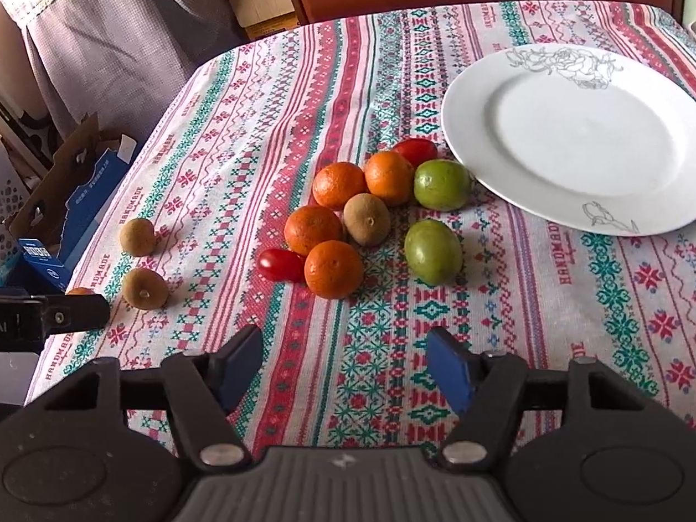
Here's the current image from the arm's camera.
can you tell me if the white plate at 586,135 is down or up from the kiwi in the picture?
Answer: up
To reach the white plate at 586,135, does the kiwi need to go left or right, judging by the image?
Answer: right
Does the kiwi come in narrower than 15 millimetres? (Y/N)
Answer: N
